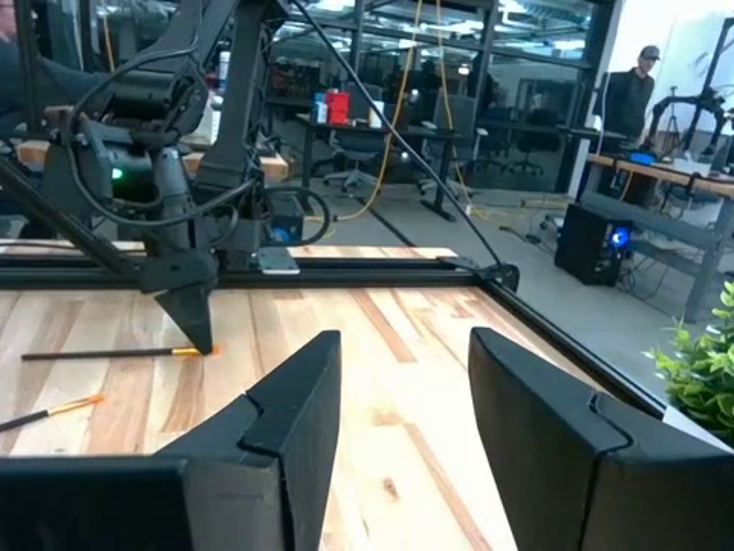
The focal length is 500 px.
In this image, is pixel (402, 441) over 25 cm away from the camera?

yes

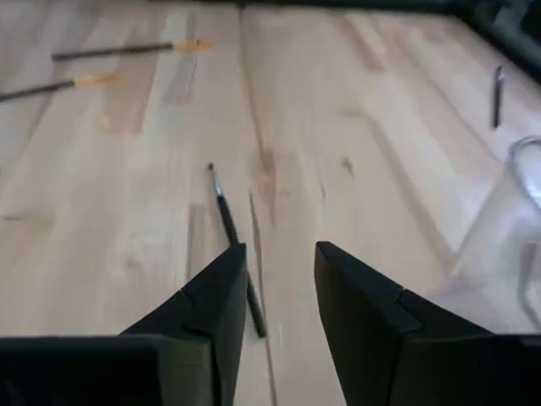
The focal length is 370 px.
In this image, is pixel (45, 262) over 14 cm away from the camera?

yes

